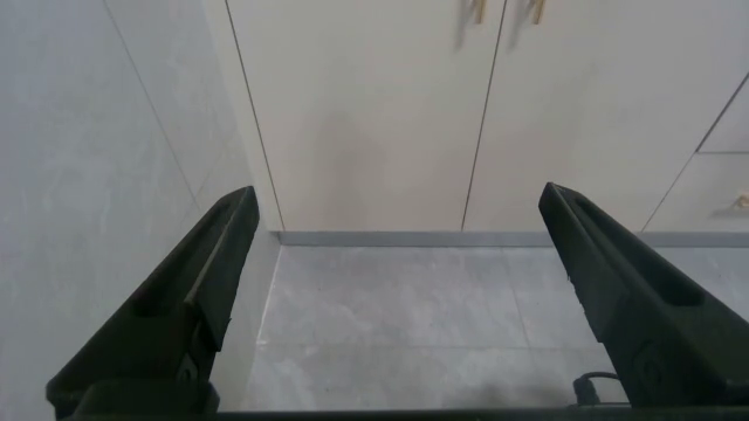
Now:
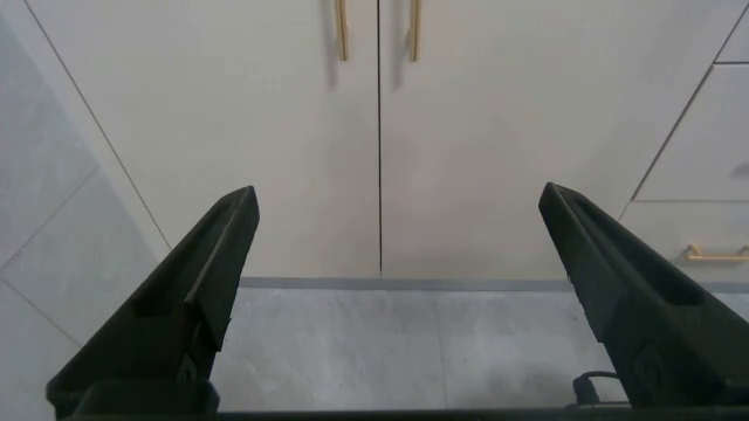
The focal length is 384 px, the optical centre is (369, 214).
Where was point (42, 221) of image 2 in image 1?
[211, 162]
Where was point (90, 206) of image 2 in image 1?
[232, 156]
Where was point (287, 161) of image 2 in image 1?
[404, 117]
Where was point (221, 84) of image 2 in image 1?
[366, 45]
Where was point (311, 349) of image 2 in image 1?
[399, 296]
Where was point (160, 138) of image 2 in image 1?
[299, 96]
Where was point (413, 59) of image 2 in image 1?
[536, 21]
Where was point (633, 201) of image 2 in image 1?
[697, 153]
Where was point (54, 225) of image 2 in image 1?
[215, 167]
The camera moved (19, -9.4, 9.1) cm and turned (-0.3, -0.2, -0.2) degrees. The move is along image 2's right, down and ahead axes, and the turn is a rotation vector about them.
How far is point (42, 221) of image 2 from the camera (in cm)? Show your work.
Same point in image 1: (211, 162)
Lens distortion: small
Without the rotation = (211, 162) rotated by (0.3, 0.2, 0.2) degrees = (213, 159)
Parallax in x = 213 - 42 = 171 px
Pixels from centre = 213 - 369 = -156 px
Depth = (focal length × move right - pixels from centre × move ahead) / parallax = (384 × 19 - (-156) × 9.1) / 171 = (7296 - (-1419.6)) / 171 = 8715.6 / 171 = 51.0 cm
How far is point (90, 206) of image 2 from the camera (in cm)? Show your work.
Same point in image 1: (232, 156)
Lens distortion: small
Without the rotation = (232, 156) rotated by (0.3, 0.2, 0.2) degrees = (234, 154)
Parallax in x = 234 - 90 = 144 px
Pixels from centre = 234 - 369 = -135 px
Depth = (focal length × move right - pixels from centre × move ahead) / parallax = (384 × 19 - (-135) × 9.1) / 144 = (7296 - (-1228.5)) / 144 = 8524.5 / 144 = 59.2 cm
